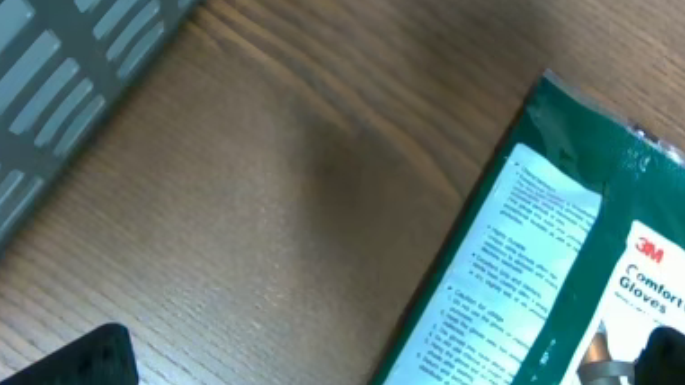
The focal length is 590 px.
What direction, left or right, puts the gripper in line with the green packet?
right
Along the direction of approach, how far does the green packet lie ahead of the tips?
about 0.163 meters
